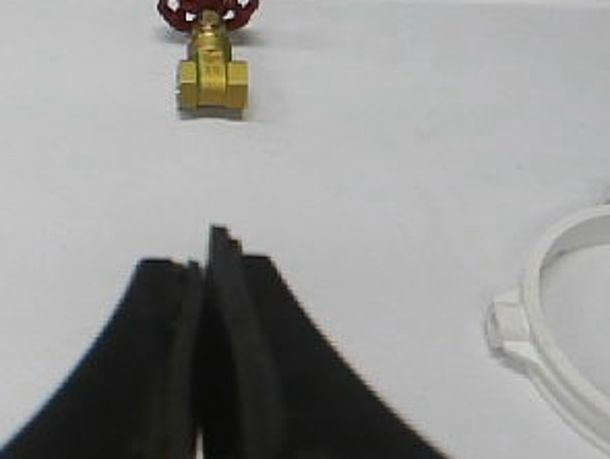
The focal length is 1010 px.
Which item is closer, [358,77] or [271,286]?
[271,286]

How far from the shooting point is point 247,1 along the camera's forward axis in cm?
52.1

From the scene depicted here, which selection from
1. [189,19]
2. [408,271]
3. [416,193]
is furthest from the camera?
[189,19]

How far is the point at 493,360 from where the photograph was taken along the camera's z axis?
42.7 cm

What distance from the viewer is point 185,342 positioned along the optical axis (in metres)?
0.099

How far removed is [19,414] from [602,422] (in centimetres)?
21.6

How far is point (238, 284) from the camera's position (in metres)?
0.113

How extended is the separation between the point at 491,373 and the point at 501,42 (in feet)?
0.703

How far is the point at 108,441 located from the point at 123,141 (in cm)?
41.0

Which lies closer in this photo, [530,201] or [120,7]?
[530,201]

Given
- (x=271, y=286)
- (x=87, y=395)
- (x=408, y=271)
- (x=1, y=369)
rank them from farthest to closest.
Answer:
(x=408, y=271), (x=1, y=369), (x=271, y=286), (x=87, y=395)

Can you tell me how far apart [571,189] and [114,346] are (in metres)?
0.426

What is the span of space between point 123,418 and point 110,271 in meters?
0.352

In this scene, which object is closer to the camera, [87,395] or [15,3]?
[87,395]

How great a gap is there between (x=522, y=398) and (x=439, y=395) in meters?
0.032

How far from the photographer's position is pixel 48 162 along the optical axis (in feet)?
1.520

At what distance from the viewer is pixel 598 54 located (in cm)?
56.6

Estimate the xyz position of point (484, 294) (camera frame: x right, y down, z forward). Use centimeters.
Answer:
(7.5, 2.6, 44.8)

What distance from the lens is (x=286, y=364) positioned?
0.308 ft

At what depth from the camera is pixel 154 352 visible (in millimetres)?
95

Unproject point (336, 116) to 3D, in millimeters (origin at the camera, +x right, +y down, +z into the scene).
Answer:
(16, -56, 508)

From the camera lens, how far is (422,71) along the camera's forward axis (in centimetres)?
54.0

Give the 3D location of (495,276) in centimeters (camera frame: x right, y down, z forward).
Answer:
(8.1, 1.9, 45.6)
